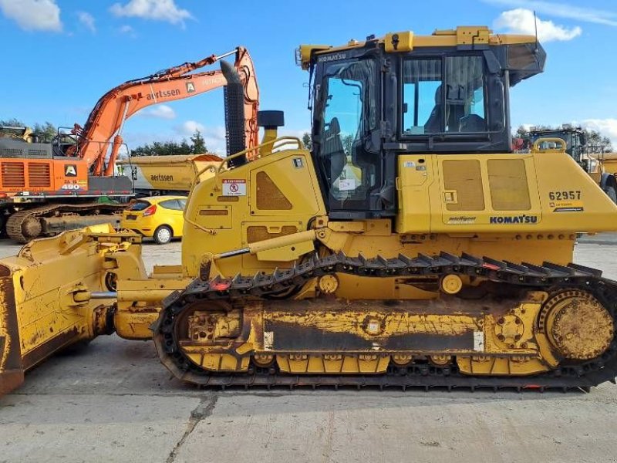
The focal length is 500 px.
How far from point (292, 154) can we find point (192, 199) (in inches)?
43.0

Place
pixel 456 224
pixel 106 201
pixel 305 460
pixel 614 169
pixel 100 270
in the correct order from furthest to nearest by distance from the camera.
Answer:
1. pixel 614 169
2. pixel 106 201
3. pixel 100 270
4. pixel 456 224
5. pixel 305 460

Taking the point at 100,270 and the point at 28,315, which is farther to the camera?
the point at 100,270

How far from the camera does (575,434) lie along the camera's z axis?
3572 millimetres

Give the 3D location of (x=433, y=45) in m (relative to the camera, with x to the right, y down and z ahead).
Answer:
(1.15, -1.70, 4.60)

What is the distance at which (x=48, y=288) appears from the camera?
4.77m

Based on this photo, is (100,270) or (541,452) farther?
(100,270)

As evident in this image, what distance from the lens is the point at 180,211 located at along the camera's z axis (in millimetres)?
15812

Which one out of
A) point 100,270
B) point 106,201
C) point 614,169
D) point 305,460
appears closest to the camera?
point 305,460

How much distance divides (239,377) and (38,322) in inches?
74.9

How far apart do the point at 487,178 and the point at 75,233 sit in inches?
178

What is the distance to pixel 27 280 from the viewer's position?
4.46 meters

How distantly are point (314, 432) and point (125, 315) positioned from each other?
7.73 feet

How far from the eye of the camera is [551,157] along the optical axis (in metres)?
4.50

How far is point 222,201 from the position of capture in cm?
493

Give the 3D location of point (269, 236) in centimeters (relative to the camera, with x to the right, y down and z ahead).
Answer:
(-38, 5, 491)

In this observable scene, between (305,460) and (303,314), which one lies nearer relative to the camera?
(305,460)

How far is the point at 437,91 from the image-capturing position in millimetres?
4621

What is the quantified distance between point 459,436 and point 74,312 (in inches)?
151

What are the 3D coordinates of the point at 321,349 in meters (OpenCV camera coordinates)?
(0.11, 1.02, 4.30)

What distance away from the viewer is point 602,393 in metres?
4.30

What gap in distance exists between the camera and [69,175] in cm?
1592

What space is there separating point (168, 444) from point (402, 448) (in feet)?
5.26
